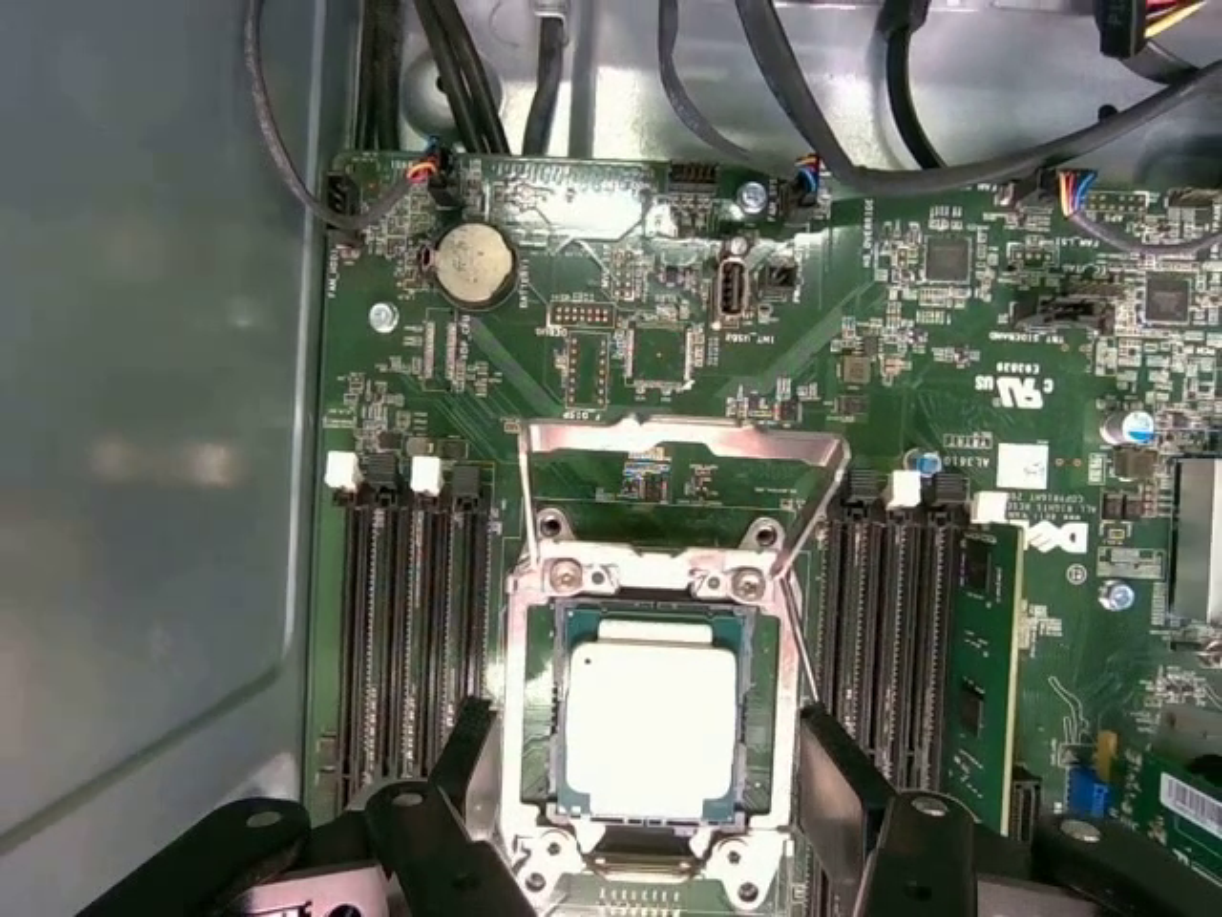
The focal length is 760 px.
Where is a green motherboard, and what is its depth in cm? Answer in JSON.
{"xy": [1003, 639], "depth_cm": 17.0}
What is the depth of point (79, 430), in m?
0.11
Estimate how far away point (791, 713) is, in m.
0.20
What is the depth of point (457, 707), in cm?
19.7
